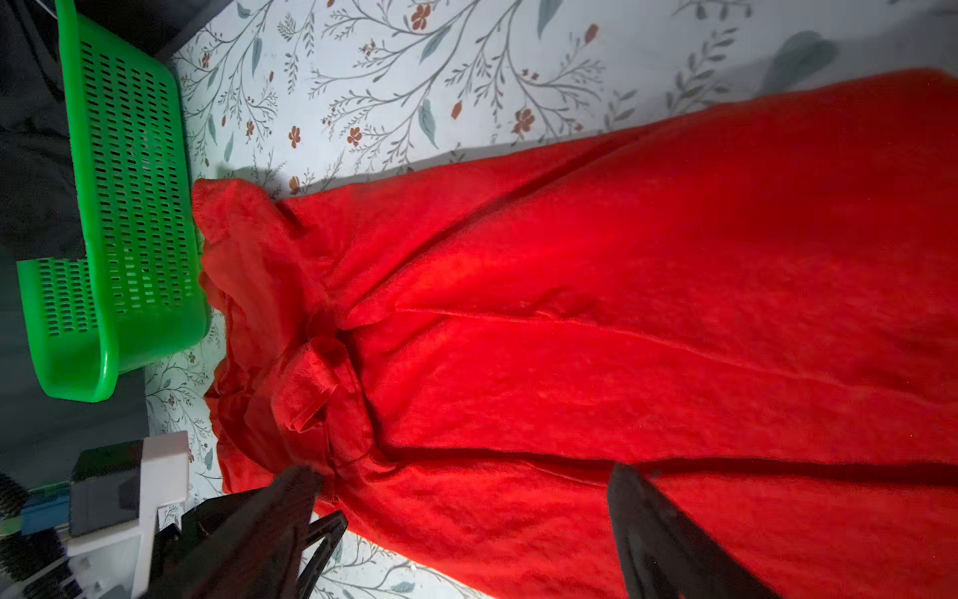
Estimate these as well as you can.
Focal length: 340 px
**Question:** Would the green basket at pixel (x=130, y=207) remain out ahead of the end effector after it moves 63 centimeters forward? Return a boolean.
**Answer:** False

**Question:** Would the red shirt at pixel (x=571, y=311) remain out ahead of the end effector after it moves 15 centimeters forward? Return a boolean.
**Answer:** False

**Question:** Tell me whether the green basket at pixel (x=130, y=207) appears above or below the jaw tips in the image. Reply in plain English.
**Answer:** In the image, the green basket at pixel (x=130, y=207) is above the jaw tips.

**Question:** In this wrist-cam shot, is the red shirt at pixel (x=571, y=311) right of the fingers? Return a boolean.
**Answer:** True

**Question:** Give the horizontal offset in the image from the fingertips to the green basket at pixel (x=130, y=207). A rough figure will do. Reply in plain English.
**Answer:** The lateral shift required before the jaws line up with the green basket at pixel (x=130, y=207) is 32 centimeters to the left.

